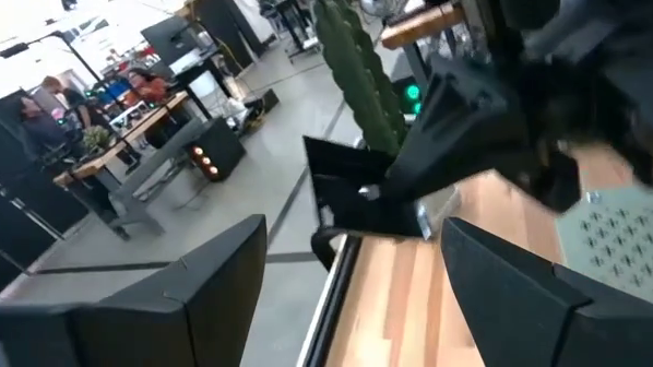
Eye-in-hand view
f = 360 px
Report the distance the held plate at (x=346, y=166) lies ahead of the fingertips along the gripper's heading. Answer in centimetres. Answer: Approximately 7.6 centimetres.
